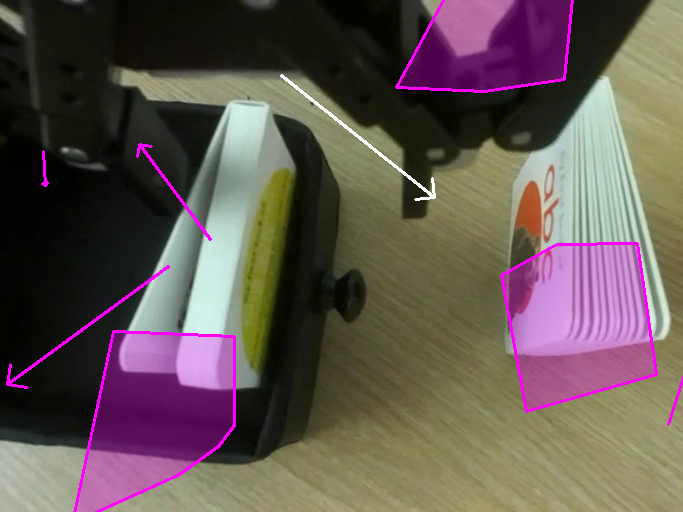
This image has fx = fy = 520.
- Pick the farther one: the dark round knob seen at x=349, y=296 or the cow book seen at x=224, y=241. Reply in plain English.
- Checking the dark round knob seen at x=349, y=296 against the cow book seen at x=224, y=241, the farther from the camera turns out to be the dark round knob.
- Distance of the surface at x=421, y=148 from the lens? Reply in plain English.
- The surface at x=421, y=148 is at a depth of 11.7 centimetres.
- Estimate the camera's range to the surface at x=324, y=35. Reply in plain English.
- The z-distance from the camera to the surface at x=324, y=35 is 7.6 centimetres.
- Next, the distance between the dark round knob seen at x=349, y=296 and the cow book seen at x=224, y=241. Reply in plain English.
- The distance separating the dark round knob seen at x=349, y=296 and the cow book seen at x=224, y=241 is roughly 6.9 centimetres.
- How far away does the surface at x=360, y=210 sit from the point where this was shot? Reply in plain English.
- The surface at x=360, y=210 sits 27.6 centimetres from the camera.
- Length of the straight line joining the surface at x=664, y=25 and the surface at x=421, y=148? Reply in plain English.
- The Euclidean distance from the surface at x=664, y=25 to the surface at x=421, y=148 measures 26.3 centimetres.
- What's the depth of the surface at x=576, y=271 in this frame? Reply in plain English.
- The camera sees the surface at x=576, y=271 at a depth of 15.9 centimetres.
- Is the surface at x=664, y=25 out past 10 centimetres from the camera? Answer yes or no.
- yes
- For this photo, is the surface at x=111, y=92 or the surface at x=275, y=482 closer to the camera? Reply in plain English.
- Between the surface at x=111, y=92 and the surface at x=275, y=482, the one more in the foreground is the surface at x=111, y=92.
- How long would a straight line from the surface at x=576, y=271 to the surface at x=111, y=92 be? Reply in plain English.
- Measured point to point, the surface at x=576, y=271 and the surface at x=111, y=92 are 13.5 centimetres apart.
